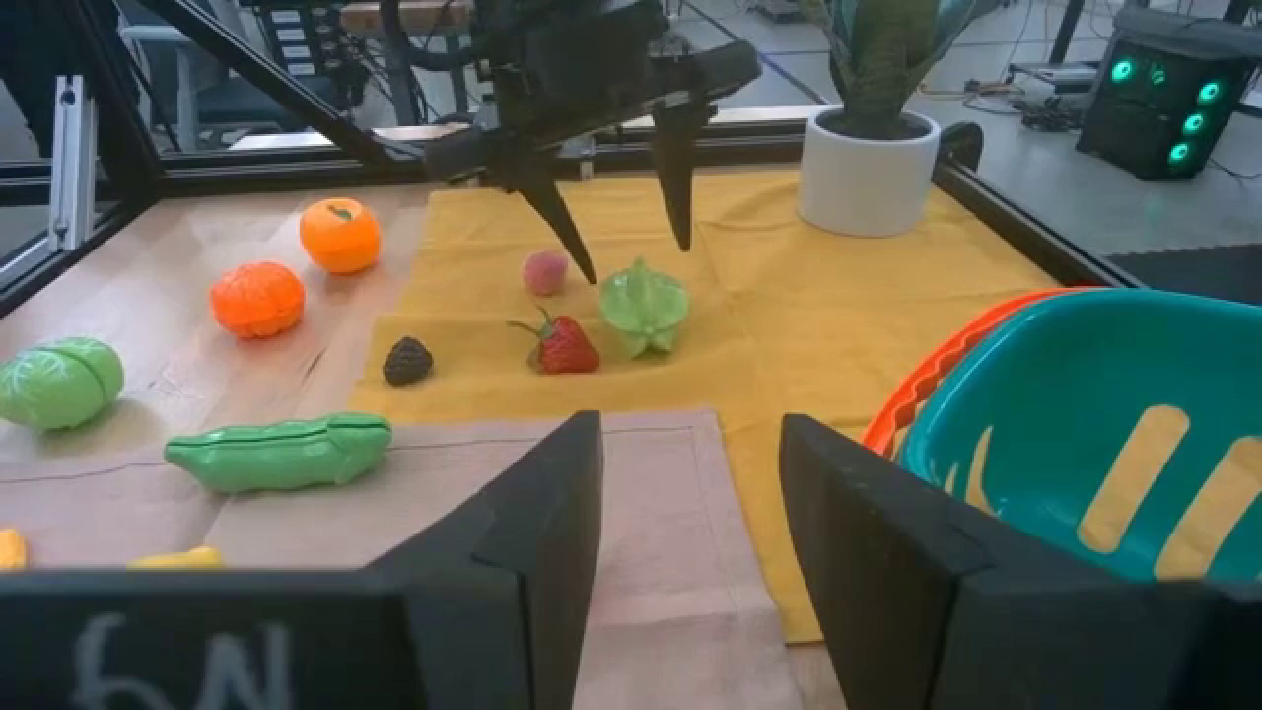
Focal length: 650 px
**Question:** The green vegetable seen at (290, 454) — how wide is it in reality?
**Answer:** 0.028 m

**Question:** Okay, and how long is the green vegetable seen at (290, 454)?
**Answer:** 0.088 m

